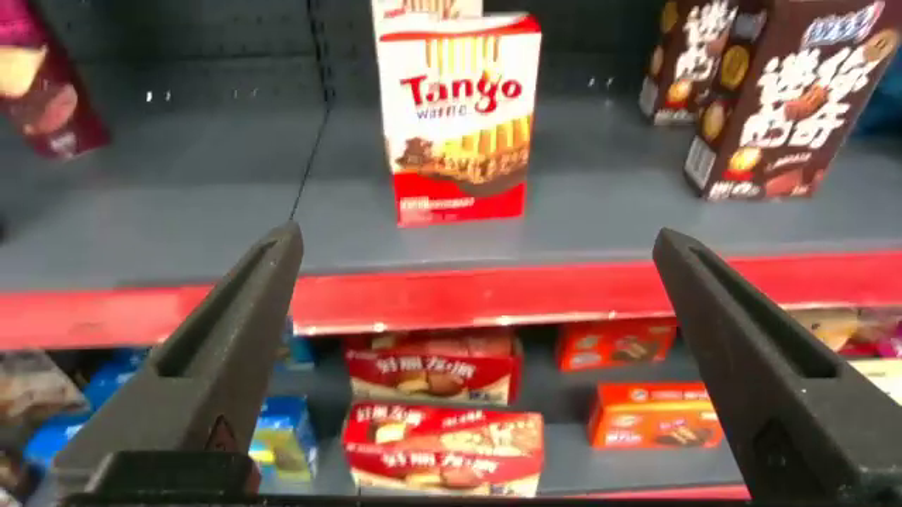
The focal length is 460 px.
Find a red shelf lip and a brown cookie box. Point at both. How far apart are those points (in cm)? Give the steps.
Red shelf lip: at (530, 295), depth ≈ 32.0 cm
Brown cookie box: at (809, 51), depth ≈ 28.9 cm
Difference across the image ≈ 23.4 cm
Depth difference = 32.0 - 28.9 = 3.1 cm
Straight-line distance = sqrt(difference across the image^2 + depth difference^2) = sqrt(23.4^2 + 3.1^2) = 23.6 cm
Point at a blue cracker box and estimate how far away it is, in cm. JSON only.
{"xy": [283, 442], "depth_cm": 51.9}
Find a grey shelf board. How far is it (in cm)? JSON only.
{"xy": [609, 192], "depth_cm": 37.6}
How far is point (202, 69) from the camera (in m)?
0.481
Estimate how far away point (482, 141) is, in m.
0.307
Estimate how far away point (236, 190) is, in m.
0.387
